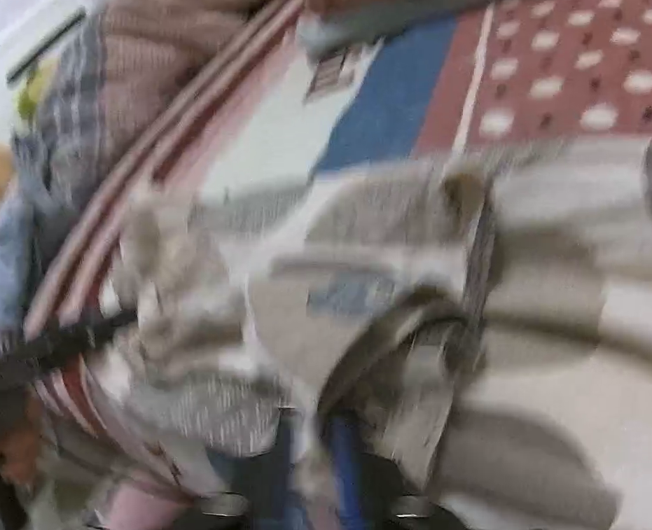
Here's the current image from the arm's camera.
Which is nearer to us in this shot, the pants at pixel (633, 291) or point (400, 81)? The pants at pixel (633, 291)
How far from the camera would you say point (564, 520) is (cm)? Approx. 9.0 centimetres
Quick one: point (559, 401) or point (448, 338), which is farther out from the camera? Point (448, 338)
